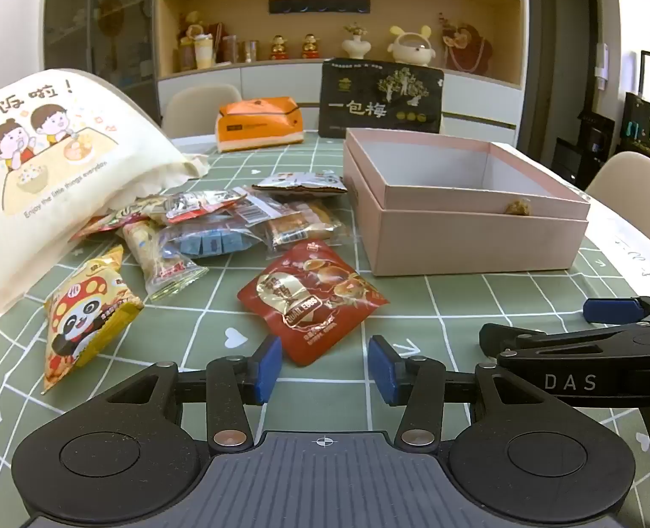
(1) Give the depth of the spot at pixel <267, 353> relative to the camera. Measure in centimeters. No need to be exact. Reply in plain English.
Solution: From the lens, the spot at pixel <267, 353> is about 11 centimeters away.
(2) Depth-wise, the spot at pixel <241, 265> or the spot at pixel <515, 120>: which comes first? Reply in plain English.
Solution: Looking at the spot at pixel <241, 265> and the spot at pixel <515, 120>, what sits nearer the lens is the spot at pixel <241, 265>.
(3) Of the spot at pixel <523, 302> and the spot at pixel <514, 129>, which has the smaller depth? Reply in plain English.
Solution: From the camera's viewpoint, the closer of the spot at pixel <523, 302> and the spot at pixel <514, 129> is the spot at pixel <523, 302>.
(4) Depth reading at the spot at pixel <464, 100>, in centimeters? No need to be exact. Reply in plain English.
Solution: The estimated depth of the spot at pixel <464, 100> from the camera is 117 centimeters.
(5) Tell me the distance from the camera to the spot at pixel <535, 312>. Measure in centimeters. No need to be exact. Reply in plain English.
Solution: From where the picture was taken, the spot at pixel <535, 312> is about 19 centimeters away.
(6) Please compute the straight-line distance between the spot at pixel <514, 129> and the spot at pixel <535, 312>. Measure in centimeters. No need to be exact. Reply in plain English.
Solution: The spot at pixel <535, 312> lies at a distance from the spot at pixel <514, 129> of about 142 centimeters.
